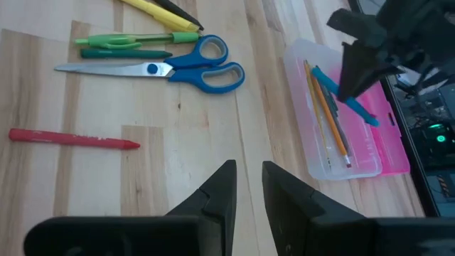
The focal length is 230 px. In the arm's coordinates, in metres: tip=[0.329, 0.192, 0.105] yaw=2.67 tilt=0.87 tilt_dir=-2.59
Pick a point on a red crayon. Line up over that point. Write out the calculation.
Red crayon: at (19, 134)
Where the gripper would land: (166, 189)
Error right in the image: about -0.110 m
Error up in the image: about 0.031 m
Image right, in the arm's axes = (cos(yaw), sin(yaw)) = (cos(2.67), sin(2.67)) = (-0.891, 0.454)
Image up, in the arm's axes = (-sin(yaw), cos(yaw)) = (-0.454, -0.891)
Move = error right * image right + error up * image up = -0.110 * (-0.891, 0.454) + 0.031 * (-0.454, -0.891) = (0.084, -0.078) m
Target = tip + move = (0.329, 0.192) + (0.084, -0.078) = (0.413, 0.114) m
Distance to move = sqrt(0.084^2 + (-0.078)^2) = 0.115 m
Lined up before moving (within 0.02 m)? 0.115 >= 0.02, so no
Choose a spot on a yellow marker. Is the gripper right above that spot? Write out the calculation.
Yellow marker: at (174, 22)
Where the gripper would land: (166, 189)
Error right in the image: about -0.009 m, ignoring height (the point only appears right of the landing spot because of the viewpoint)
Error up in the image: about 0.187 m
Image right, in the arm's axes = (cos(yaw), sin(yaw)) = (cos(2.67), sin(2.67)) = (-0.891, 0.454)
Image up, in the arm's axes = (-sin(yaw), cos(yaw)) = (-0.454, -0.891)
Move = error right * image right + error up * image up = -0.009 * (-0.891, 0.454) + 0.187 * (-0.454, -0.891) = (-0.077, -0.171) m
Target = tip + move = (0.329, 0.192) + (-0.077, -0.171) = (0.252, 0.021) m
Distance to move = sqrt((-0.077)^2 + (-0.171)^2) = 0.188 m
Lined up (within 0.02 m)? 0.188 >= 0.02, so no
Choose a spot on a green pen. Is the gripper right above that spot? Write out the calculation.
Green pen: at (116, 41)
Where the gripper would land: (166, 189)
Error right in the image: about -0.064 m
Error up in the image: about 0.134 m
Image right, in the arm's axes = (cos(yaw), sin(yaw)) = (cos(2.67), sin(2.67)) = (-0.891, 0.454)
Image up, in the arm's axes = (-sin(yaw), cos(yaw)) = (-0.454, -0.891)
Move = error right * image right + error up * image up = -0.064 * (-0.891, 0.454) + 0.134 * (-0.454, -0.891) = (-0.004, -0.148) m
Target = tip + move = (0.329, 0.192) + (-0.004, -0.148) = (0.325, 0.044) m
Distance to move = sqrt((-0.004)^2 + (-0.148)^2) = 0.148 m
Lined up (within 0.02 m)? 0.148 >= 0.02, so no
